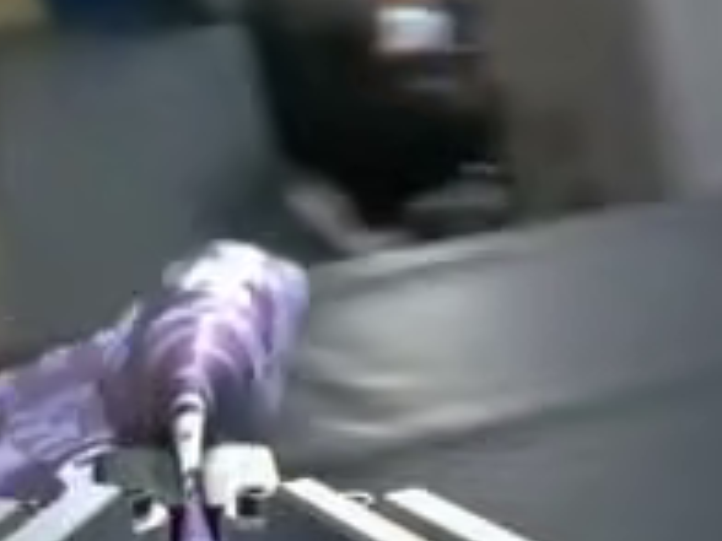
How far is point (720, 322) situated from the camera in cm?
56.5

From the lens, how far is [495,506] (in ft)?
1.424

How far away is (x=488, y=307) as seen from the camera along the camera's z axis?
0.585m

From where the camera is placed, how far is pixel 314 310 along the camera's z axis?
23.05 inches

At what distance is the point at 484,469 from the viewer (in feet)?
1.499

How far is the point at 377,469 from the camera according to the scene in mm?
457

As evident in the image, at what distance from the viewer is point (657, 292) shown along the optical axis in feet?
1.954
